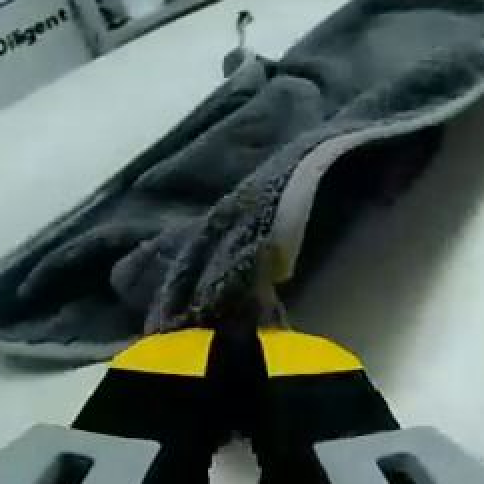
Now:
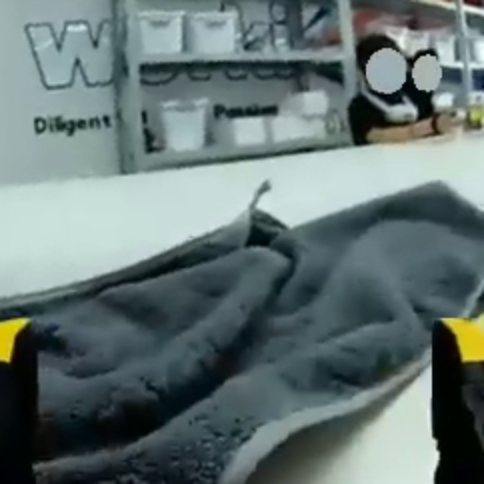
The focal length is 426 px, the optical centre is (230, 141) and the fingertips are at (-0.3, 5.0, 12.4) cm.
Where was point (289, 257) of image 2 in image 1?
[311, 78]
